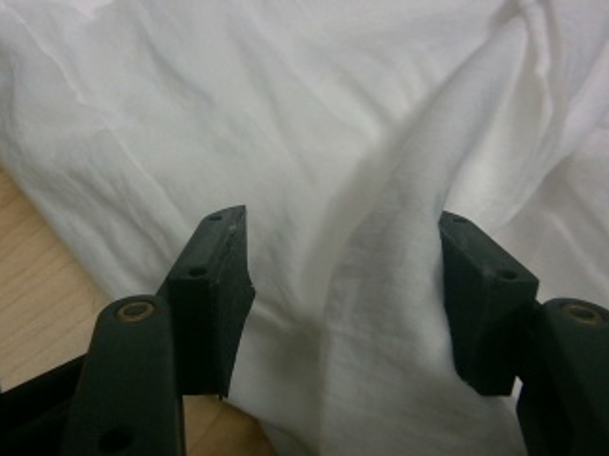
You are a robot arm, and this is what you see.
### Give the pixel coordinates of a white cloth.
(320,114)

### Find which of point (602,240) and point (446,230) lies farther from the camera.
Point (602,240).

